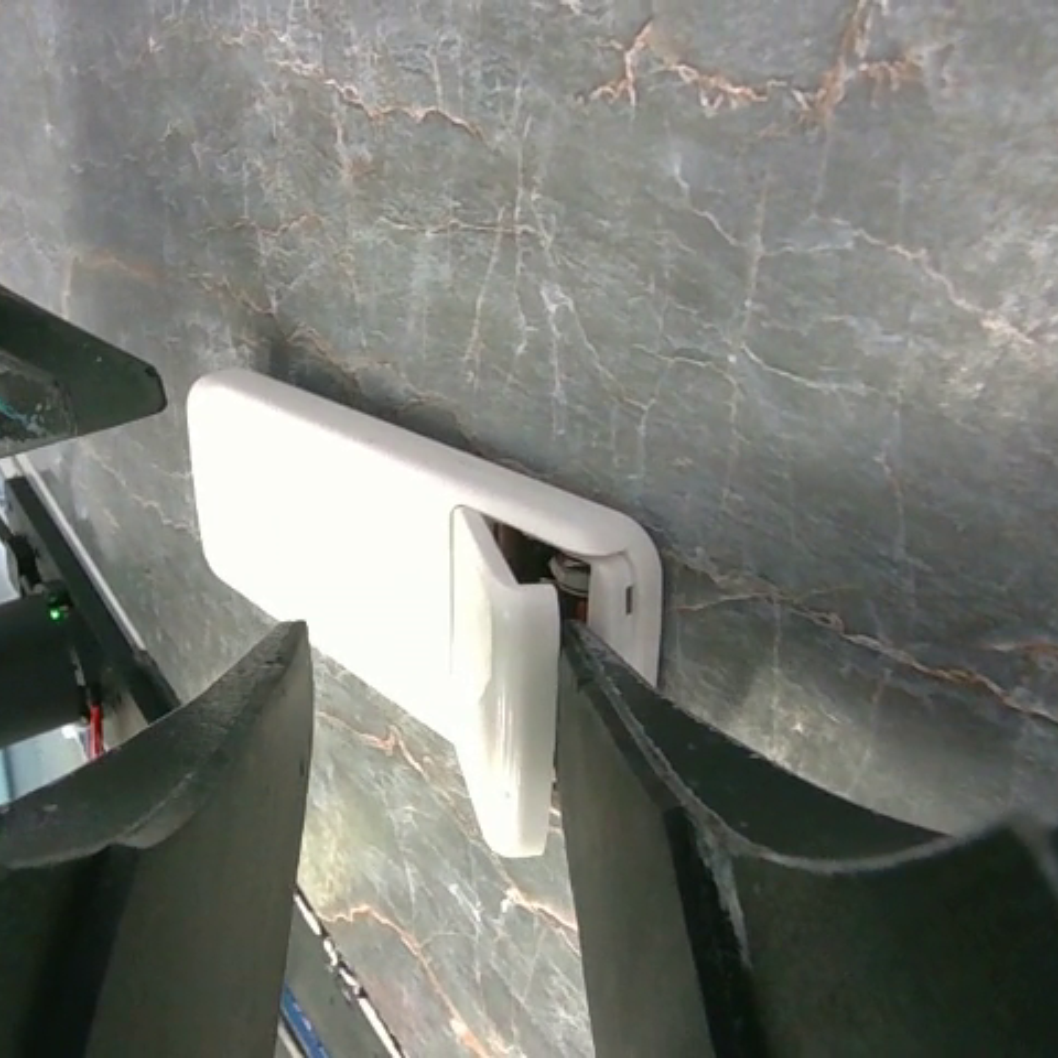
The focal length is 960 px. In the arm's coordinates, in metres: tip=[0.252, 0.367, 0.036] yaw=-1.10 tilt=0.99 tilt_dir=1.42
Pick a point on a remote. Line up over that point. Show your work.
Remote: at (340, 519)
Where the gripper would land: (464, 627)
Gap right in the picture ≈ -0.047 m
Gap up in the picture ≈ 0.003 m
Picture right, in the arm's axes = (cos(yaw), sin(yaw)) = (cos(-1.10), sin(-1.10)) = (0.454, -0.891)
Picture up, in the arm's axes = (-sin(yaw), cos(yaw)) = (0.891, 0.454)
Move = gap right × picture right + gap up × picture up = -0.047 × (0.454, -0.891) + 0.003 × (0.891, 0.454) = (-0.019, 0.043) m
Goal = tip + move = (0.252, 0.367) + (-0.019, 0.043) = (0.233, 0.410) m
Length of the move = √((-0.019)² + 0.043²) = 0.047 m
Lined up before moving (within 0.02 m)? 0.047 ≥ 0.02, so no
